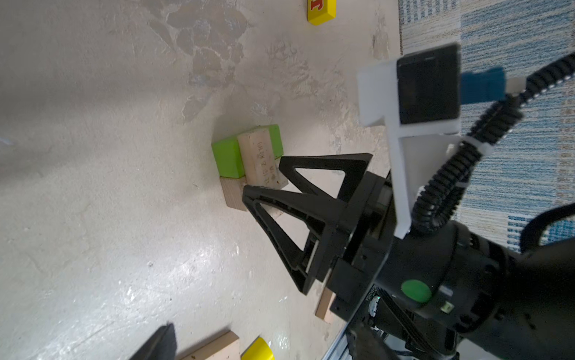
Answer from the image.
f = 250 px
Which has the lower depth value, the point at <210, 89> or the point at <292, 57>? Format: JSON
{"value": "point at <210, 89>"}
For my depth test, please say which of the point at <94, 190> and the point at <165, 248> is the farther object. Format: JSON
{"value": "point at <165, 248>"}
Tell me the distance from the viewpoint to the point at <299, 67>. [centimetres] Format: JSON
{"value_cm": 30.4}
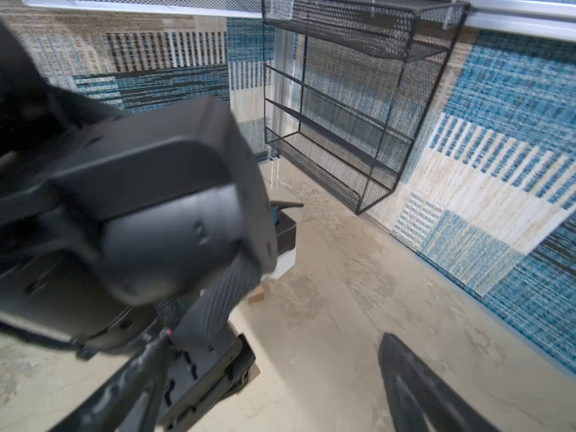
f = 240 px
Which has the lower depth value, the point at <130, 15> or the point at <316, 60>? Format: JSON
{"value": "point at <130, 15>"}
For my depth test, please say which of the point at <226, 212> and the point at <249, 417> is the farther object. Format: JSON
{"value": "point at <249, 417>"}
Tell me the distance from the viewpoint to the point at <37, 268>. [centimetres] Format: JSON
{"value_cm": 8.2}
